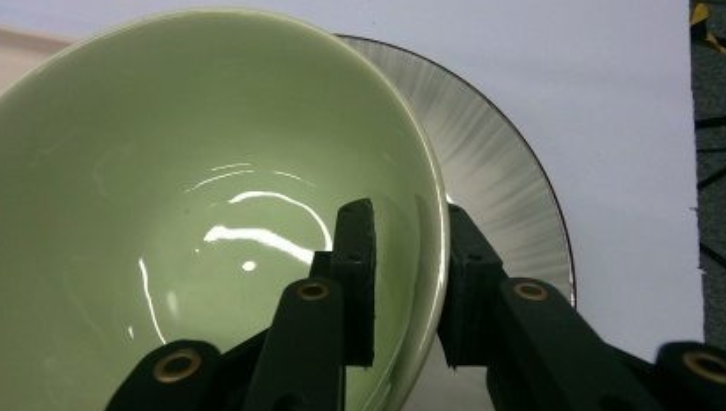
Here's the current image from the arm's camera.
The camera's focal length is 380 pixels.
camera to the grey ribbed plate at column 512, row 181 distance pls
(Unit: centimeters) approx. 12.9 centimetres
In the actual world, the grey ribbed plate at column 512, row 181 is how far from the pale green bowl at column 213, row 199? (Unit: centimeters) approx. 10.2 centimetres
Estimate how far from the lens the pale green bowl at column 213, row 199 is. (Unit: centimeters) approx. 13.1 centimetres
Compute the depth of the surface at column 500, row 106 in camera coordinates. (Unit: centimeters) approx. 16.7 centimetres
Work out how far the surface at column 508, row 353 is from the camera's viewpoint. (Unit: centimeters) approx. 6.1 centimetres
